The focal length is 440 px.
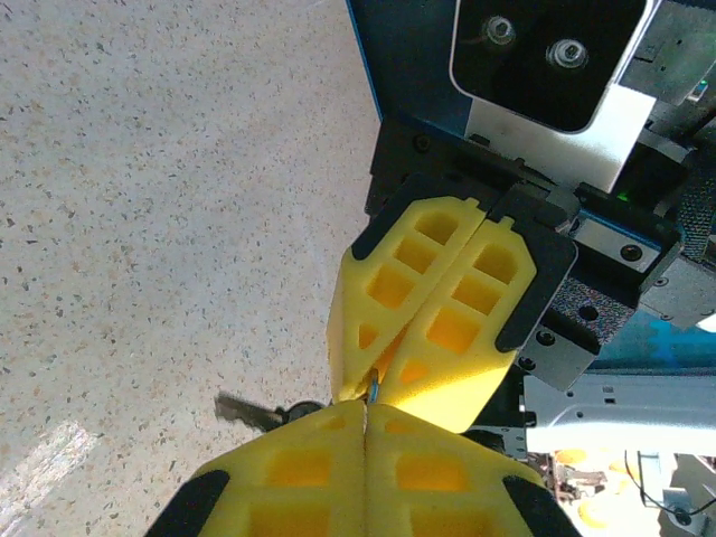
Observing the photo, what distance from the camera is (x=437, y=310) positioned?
11.0 centimetres

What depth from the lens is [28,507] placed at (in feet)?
0.530

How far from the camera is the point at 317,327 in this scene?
371 mm

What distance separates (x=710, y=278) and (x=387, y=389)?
0.178 metres

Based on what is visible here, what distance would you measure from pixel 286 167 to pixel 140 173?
0.481ft

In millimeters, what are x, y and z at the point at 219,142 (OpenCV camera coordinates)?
(-90, -82, 283)

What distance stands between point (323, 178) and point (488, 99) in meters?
0.298

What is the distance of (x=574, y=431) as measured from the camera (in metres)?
0.354

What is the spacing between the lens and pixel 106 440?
192 millimetres

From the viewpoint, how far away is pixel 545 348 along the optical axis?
0.510 ft

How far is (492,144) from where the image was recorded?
6.03 inches

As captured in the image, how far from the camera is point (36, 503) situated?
164mm

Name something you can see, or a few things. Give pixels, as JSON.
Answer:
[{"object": "key", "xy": [255, 413]}]

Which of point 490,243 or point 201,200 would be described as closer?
point 490,243

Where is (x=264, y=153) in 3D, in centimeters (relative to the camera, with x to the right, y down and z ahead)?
(-7.0, -8.6, 32.8)

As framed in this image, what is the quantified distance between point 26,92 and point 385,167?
0.499 feet

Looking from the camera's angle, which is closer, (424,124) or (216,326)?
(424,124)

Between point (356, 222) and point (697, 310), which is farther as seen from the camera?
point (356, 222)
